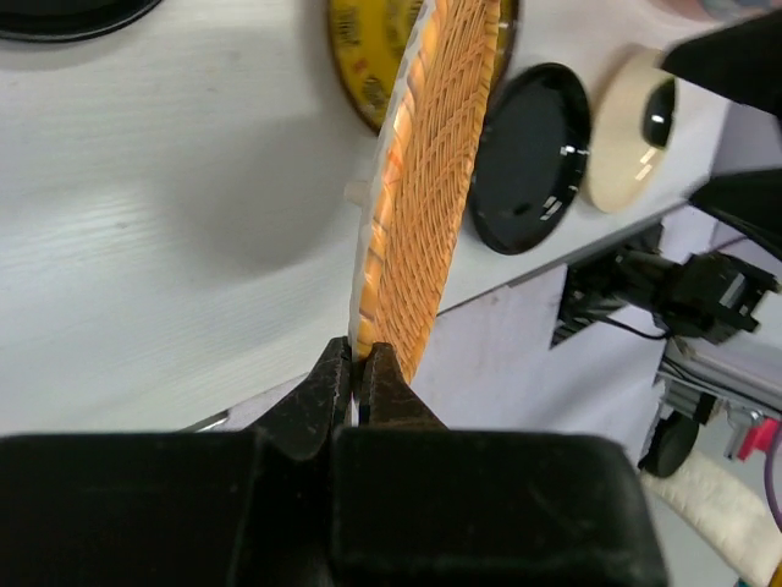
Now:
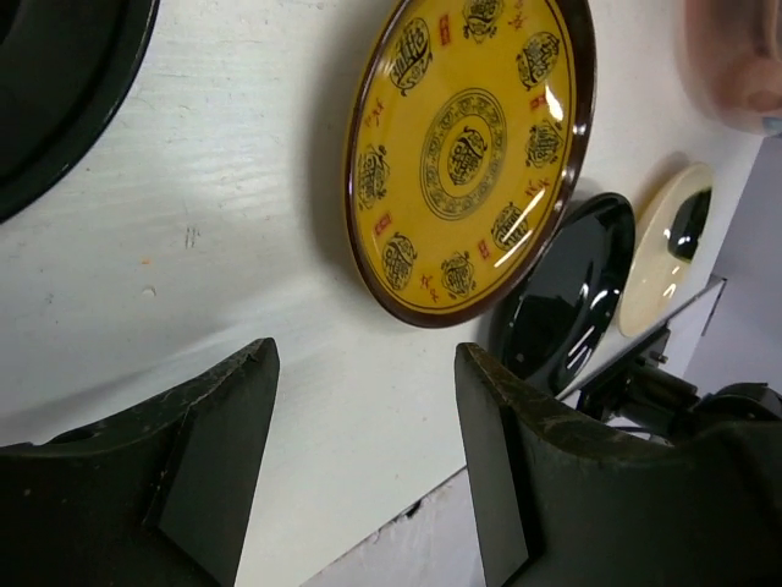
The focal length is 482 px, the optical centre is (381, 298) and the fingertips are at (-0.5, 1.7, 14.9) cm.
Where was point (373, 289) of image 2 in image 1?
[359, 112]
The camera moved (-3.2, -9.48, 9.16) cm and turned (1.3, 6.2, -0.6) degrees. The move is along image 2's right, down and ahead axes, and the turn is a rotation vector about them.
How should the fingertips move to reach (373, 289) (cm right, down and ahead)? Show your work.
In image 1: (359, 112)
Lens distortion: small
Corrected for the turn = (359, 112) rotated by (-1.3, -6.2, 0.6) degrees = (309, 122)
Shift in y = 122 - 289 = -167 px
Pixels from centre = 122 - 298 = -176 px
Depth = (focal length * move down - pixels from centre * move ahead) / shift = (482 * (-9.48) - (-176) * 9.16) / (-167) = (-4569.36 - (-1612.16)) / (-167) = -2957.2 / (-167) = 17.7 cm
Right of the camera = (x - centre x) * depth / focal length = (373 - 381) * 17.7 / 482 = -0.3 cm
Down from the camera = (y - centre y) * depth / focal length = (289 - 298) * 17.7 / 482 = -0.3 cm
Offset = (right, down, depth) - fingertips = (-0.3, -0.3, 17.7) - (-0.5, 1.7, 14.9) = (0.2, -2.0, 2.8) cm
Would the fingertips close on that exact spot? no
